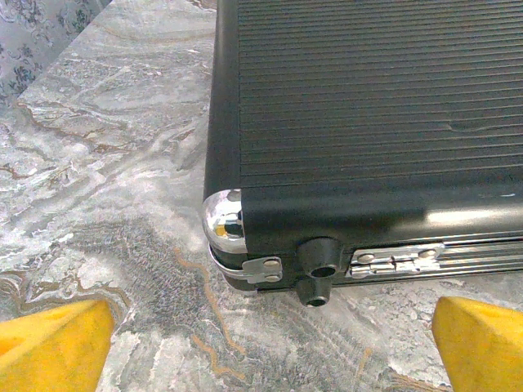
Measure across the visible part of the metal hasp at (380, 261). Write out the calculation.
Physical size ≈ 3.2 cm
Opposite edges: (349, 264), (437, 257)
Apparent size = √((437 - 349)² + (264 - 257)²) = 88 px
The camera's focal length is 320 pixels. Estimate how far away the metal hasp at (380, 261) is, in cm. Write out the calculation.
Depth = focal length × physical size / apparent size = 320 × 3.2 / 88 = 11.6 cm
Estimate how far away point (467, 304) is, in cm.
8.2
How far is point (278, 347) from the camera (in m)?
0.135
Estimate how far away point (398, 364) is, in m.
0.129
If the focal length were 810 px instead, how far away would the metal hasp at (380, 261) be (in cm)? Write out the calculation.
Depth = focal length × physical size / apparent size = 810 × 3.2 / 88 = 29.5 cm
